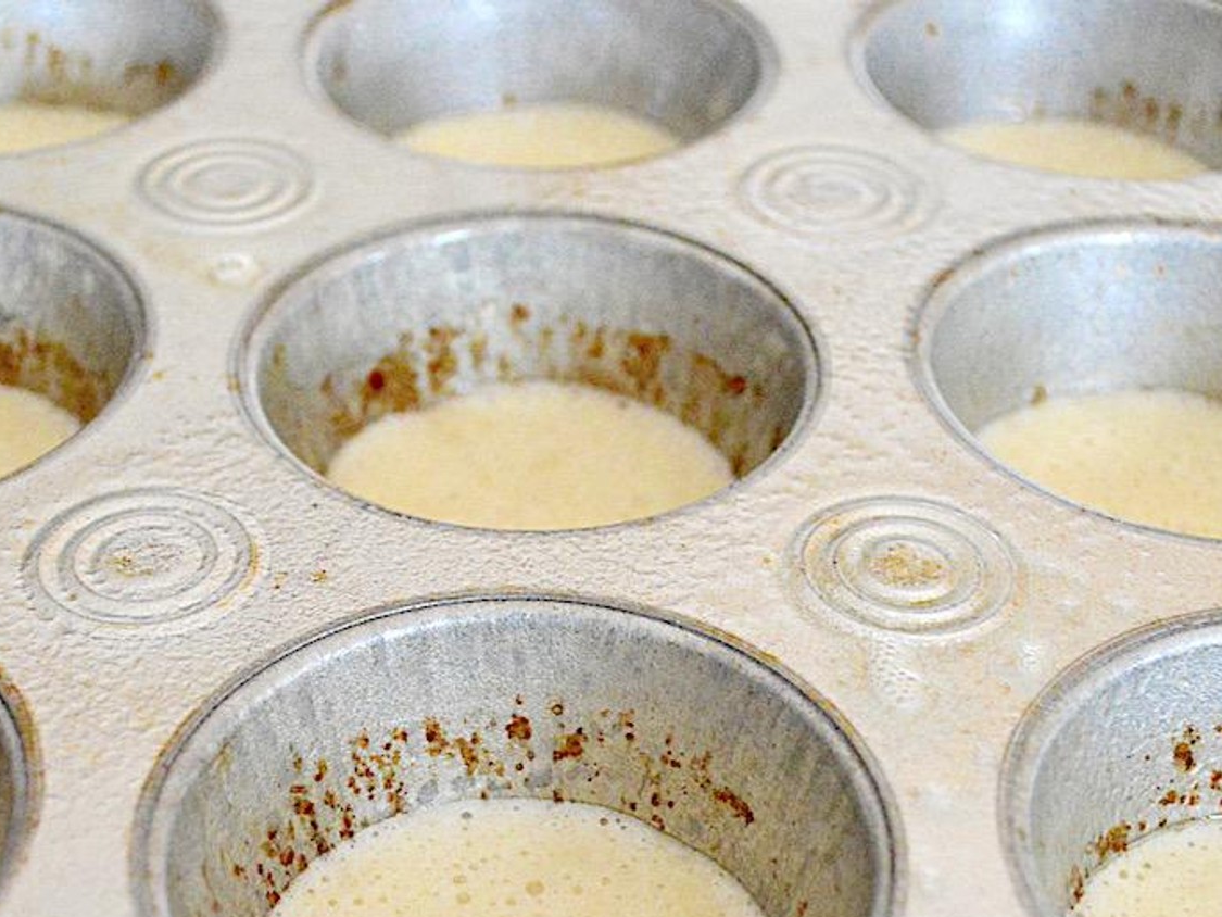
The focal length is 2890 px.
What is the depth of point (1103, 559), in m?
0.30
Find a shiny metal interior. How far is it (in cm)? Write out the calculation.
Location: (504, 744)
Edges: (162, 768), (871, 775)
Size in the image = sqrt((871 - 162)^2 + (775 - 768)^2) = 709 px
Real size: about 7.2 cm
Distance from the camera = focal length * real size / size in the image = 2890 * 7.2 / 709 = 29.3 cm
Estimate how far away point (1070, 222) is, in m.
0.36
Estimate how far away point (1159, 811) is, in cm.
30.2
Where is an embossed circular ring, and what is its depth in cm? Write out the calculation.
Location: (143, 557)
Edges: (27, 564), (253, 551)
Size in the image = sqrt((253 - 27)^2 + (564 - 551)^2) = 226 px
Real size: about 2.4 cm
Distance from the camera = focal length * real size / size in the image = 2890 * 2.4 / 226 = 30.7 cm
